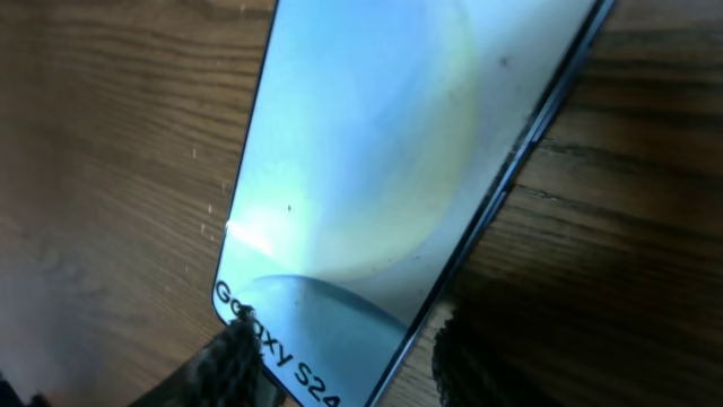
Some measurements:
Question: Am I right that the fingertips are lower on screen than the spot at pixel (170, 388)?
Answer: No.

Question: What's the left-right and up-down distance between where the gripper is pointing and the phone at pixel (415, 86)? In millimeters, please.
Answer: 13 mm right, then 61 mm up.

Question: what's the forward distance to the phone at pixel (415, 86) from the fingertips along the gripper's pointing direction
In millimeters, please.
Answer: 12 mm.

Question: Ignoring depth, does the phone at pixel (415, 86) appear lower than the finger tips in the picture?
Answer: No.

